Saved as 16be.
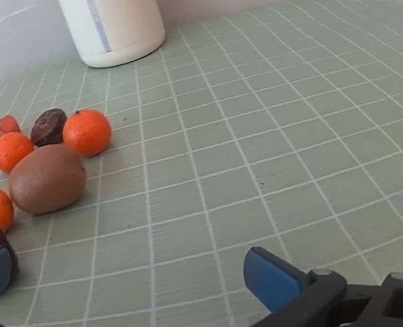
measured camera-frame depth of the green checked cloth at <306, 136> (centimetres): 26
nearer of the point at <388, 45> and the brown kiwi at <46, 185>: brown kiwi at <46, 185>
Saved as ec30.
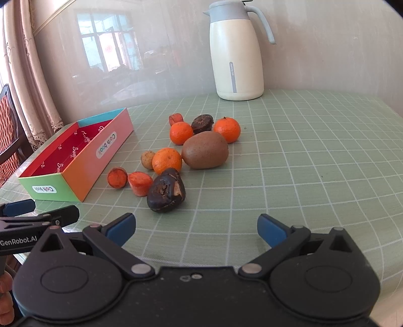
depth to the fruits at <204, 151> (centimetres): 22
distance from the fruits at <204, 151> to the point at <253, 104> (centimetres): 25
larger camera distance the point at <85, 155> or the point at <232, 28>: point at <232, 28>
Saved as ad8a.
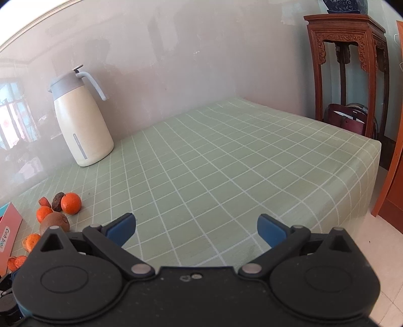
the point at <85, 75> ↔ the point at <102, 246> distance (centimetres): 47
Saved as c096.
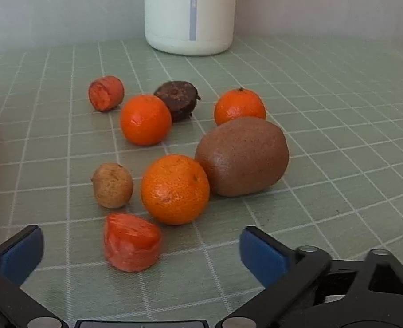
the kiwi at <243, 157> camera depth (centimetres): 19
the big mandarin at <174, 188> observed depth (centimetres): 17
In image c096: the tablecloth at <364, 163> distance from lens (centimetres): 25
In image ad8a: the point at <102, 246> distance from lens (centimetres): 7
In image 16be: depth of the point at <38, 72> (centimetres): 52
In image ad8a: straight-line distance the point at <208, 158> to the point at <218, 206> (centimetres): 12
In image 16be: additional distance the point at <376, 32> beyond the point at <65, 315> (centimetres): 22
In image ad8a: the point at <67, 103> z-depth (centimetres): 36
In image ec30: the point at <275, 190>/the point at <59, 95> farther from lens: point at <59, 95>
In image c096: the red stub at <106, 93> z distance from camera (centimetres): 27
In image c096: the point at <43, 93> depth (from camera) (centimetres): 31
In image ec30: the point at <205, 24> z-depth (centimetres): 41
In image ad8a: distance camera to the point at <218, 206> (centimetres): 22
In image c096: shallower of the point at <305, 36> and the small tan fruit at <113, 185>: small tan fruit at <113, 185>
